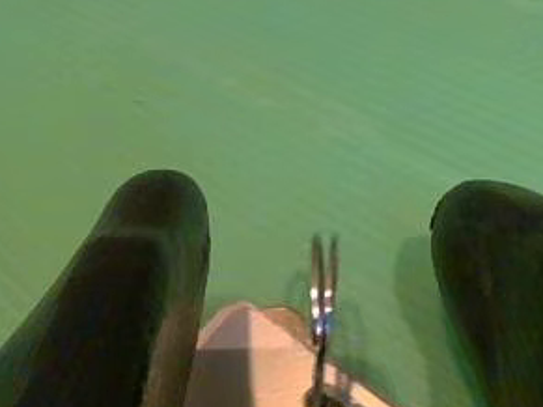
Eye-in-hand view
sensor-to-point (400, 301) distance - 0.122m
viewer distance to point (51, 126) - 0.173m
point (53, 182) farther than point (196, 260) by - 0.065m
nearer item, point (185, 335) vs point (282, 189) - point (185, 335)
